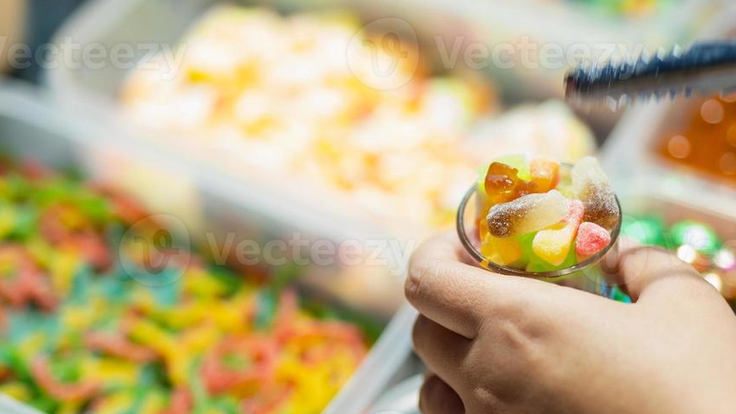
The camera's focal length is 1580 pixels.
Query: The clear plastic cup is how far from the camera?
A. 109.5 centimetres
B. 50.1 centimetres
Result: B
